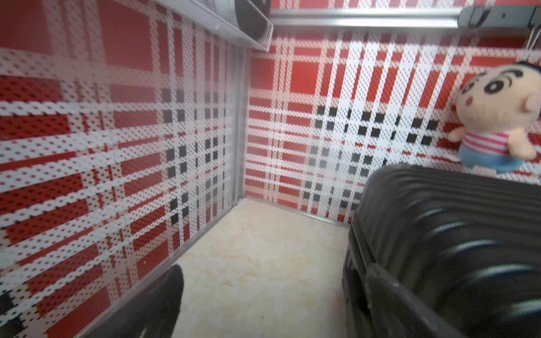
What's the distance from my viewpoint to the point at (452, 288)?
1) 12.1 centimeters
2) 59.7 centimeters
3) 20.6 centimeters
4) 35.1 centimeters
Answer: 1
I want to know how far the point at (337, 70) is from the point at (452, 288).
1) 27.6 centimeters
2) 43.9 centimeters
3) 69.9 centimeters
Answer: 2
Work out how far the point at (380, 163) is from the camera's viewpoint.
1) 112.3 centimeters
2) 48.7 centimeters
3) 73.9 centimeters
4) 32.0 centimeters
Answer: 2
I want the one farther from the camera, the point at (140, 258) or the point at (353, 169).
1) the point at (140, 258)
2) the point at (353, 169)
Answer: 2
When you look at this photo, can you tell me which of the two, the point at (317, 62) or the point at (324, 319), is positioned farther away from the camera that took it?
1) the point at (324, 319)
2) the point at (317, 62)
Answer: 2
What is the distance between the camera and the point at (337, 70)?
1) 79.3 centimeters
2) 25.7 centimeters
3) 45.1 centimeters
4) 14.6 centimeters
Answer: 3
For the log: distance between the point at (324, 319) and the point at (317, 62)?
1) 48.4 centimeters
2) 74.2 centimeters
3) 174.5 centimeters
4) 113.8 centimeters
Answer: 1
